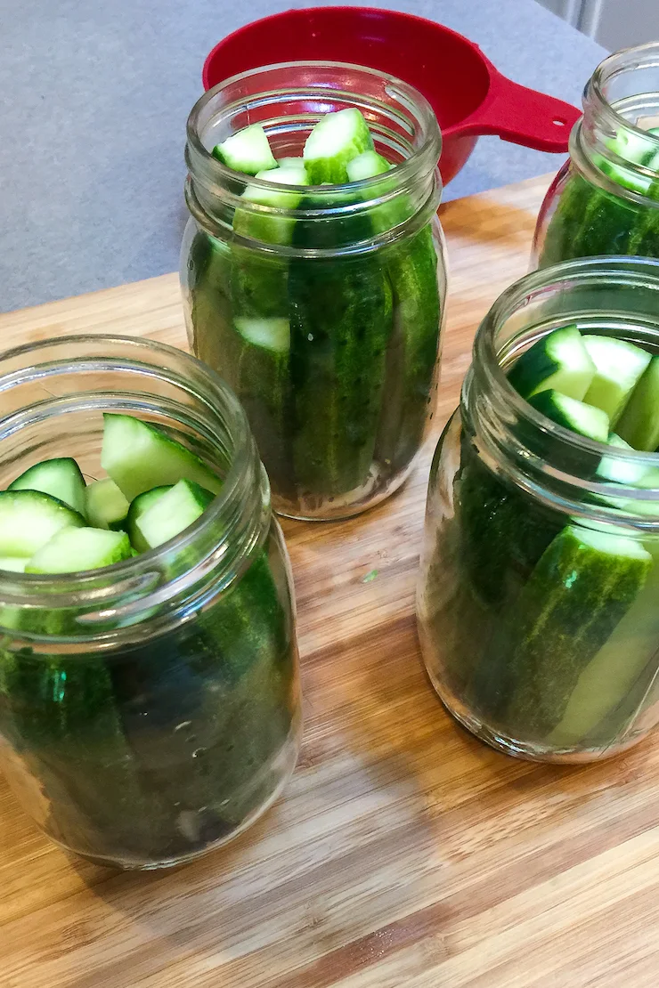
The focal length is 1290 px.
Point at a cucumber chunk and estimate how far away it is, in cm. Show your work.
Pixel: (558, 628)
Edge pixels: (499, 721), (617, 536)
Apparent size = √((617 − 499)² + (721 − 536)²) = 219 px
True size ≈ 6.3 cm
Distance = focal length × true size ÷ apparent size = 1290 × 6.3 ÷ 219 = 37.1 cm
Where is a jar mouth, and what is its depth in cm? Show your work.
Pixel: (288, 131)
Edge pixels: (186, 149), (439, 136)
Apparent size = √((439 − 186)² + (149 − 136)²) = 253 px
True size ≈ 9.0 cm
Distance = focal length × true size ÷ apparent size = 1290 × 9.0 ÷ 253 = 45.9 cm
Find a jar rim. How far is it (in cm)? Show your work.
Pixel: (401, 168)
Edge pixels: (188, 123), (439, 131)
Apparent size = √((439 − 188)² + (131 − 123)²) = 251 px
True size ≈ 8.3 cm
Distance = focal length × true size ÷ apparent size = 1290 × 8.3 ÷ 251 = 42.7 cm
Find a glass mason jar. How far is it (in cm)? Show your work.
Pixel: (319, 284)
Edge pixels: (299, 62), (343, 517)
Apparent size = √((343 − 299)² + (517 − 62)²) = 457 px
True size ≈ 15.4 cm
Distance = focal length × true size ÷ apparent size = 1290 × 15.4 ÷ 457 = 43.5 cm
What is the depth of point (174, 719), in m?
0.348
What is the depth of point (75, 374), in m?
0.389
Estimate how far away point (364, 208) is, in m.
0.404
